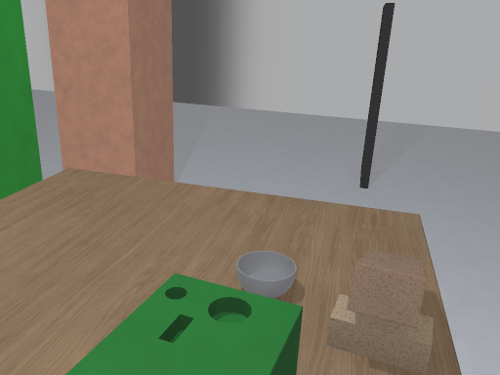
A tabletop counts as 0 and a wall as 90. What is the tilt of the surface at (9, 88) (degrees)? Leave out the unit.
90
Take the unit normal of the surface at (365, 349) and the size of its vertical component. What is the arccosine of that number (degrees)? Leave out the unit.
90
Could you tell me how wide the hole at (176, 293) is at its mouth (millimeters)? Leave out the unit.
16
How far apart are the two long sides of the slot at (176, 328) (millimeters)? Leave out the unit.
11
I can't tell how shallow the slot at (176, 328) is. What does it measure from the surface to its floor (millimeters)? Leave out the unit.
13
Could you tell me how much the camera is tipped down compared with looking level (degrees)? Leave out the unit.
20
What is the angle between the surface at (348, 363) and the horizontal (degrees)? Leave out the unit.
0
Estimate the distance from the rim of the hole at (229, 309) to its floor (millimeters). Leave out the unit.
13
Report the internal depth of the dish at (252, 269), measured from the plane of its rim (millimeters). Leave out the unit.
23
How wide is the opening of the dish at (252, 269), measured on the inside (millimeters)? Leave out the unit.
62
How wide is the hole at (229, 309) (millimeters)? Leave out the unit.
31
